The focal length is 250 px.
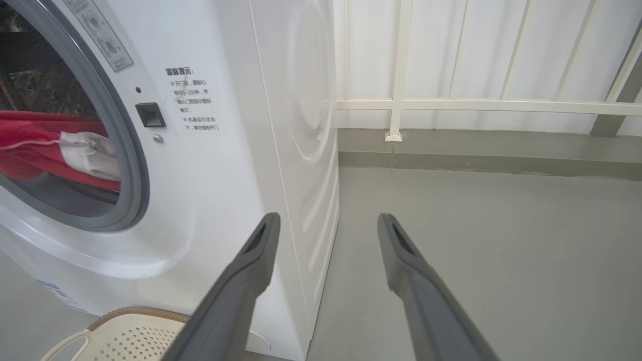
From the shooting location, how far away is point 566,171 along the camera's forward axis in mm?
917

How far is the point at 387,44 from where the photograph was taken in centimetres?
104.7

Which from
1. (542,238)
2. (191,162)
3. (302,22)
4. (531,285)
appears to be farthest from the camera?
(542,238)

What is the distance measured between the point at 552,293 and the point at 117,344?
0.935 meters

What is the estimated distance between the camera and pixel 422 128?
4.105ft

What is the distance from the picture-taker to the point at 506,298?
553 millimetres

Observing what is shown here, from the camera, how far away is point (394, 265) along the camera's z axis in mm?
86

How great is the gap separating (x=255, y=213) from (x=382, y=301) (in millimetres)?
453

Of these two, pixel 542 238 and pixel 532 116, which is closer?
pixel 542 238

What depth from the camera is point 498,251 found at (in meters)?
0.666

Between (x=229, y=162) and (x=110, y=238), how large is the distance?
0.988 feet

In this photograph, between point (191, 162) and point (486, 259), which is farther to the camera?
point (486, 259)

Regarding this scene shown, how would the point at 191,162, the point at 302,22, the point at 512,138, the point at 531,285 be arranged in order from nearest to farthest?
the point at 191,162, the point at 302,22, the point at 531,285, the point at 512,138

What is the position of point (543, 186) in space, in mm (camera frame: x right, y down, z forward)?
(844, -55, 894)

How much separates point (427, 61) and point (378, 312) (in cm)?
106.7

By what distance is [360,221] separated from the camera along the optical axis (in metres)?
0.809

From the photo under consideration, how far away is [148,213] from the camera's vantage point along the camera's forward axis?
31.2cm

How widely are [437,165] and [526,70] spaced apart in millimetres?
535

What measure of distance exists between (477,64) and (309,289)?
1.166m

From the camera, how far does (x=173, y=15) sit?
153mm

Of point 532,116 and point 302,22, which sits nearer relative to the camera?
point 302,22

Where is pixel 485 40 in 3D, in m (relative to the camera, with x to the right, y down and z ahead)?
(0.679, -0.659, 0.967)

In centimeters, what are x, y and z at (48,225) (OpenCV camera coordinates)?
(-44.5, 3.9, 38.4)
